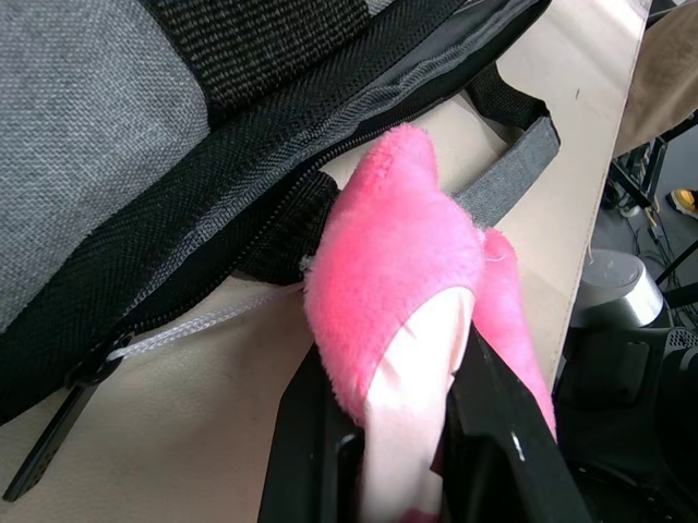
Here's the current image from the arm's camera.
**Question:** In three-dimensional space, how far apart are pixel (x=125, y=414) and the pink plush toy @ (x=405, y=240) in inches? Use a full sentence.
**Answer:** The vector from pixel (x=125, y=414) to the pink plush toy @ (x=405, y=240) has a length of 2.7 in.

